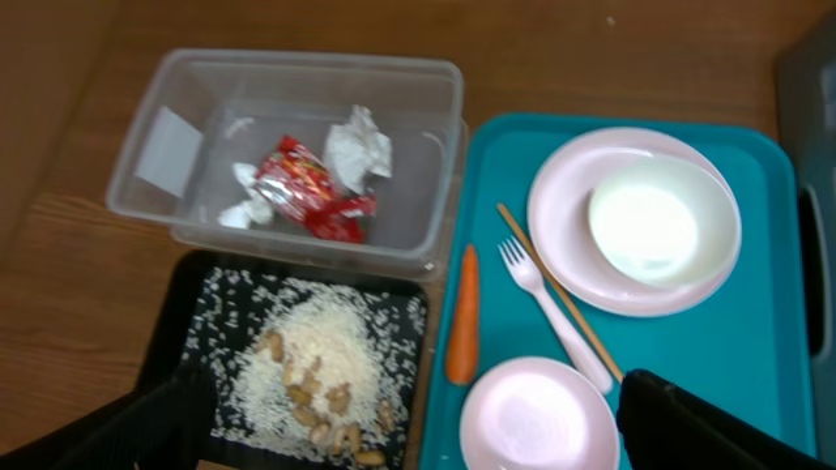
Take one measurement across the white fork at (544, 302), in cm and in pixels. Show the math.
Actual span ≈ 16.2 cm
Edge pixels: (504, 242), (606, 392)
Apparent span = √((606 − 504)² + (392 − 242)²) = 181 px
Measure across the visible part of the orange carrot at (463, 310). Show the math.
Actual span ≈ 12.8 cm
Edge pixels: (460, 384), (467, 247)
Apparent span = √((467 − 460)² + (384 − 247)²) = 137 px
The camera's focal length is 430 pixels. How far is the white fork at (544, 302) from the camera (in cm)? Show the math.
Distance = focal length × actual span / apparent span = 430 × 16.2 / 181 = 38.5 cm
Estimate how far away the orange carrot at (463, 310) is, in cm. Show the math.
Distance = focal length × actual span / apparent span = 430 × 12.8 / 137 = 40.2 cm
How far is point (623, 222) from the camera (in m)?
0.410
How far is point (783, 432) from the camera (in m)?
0.341
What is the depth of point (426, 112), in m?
0.457
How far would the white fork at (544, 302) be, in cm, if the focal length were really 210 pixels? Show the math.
Distance = focal length × actual span / apparent span = 210 × 16.2 / 181 = 18.8 cm
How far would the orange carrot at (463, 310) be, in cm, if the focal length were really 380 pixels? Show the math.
Distance = focal length × actual span / apparent span = 380 × 12.8 / 137 = 35.5 cm
